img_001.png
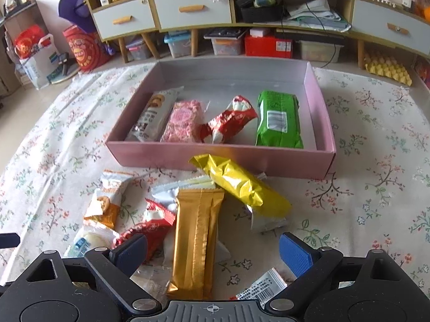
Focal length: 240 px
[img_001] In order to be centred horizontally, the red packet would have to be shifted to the right.
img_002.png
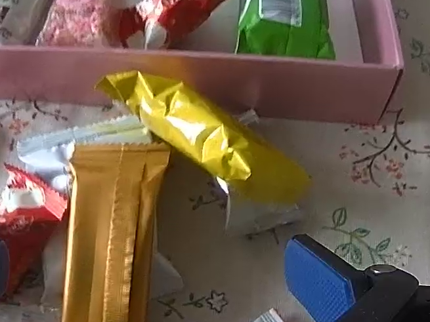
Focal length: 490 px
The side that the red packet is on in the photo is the left.
